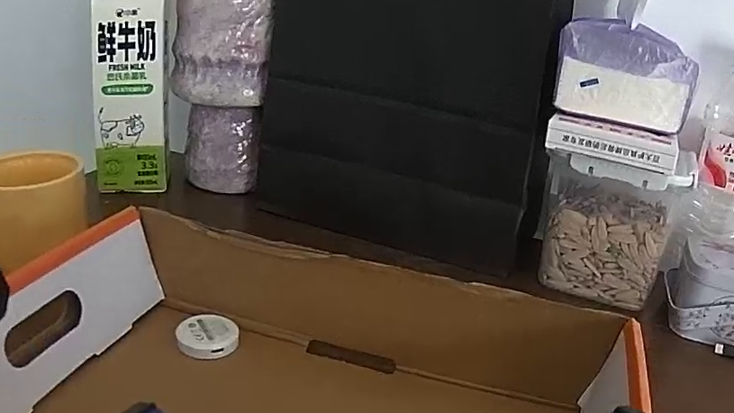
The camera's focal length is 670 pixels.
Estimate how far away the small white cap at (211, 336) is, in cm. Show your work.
Real size ≈ 4.0 cm
Opposite edges: (176, 336), (239, 336)
Apparent size = 239 - 176 = 63 px
Depth = focal length * real size / apparent size = 670 * 4.0 / 63 = 42.5 cm
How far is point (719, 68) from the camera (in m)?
0.527
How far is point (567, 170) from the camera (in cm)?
50.2
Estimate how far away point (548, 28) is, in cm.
47.1
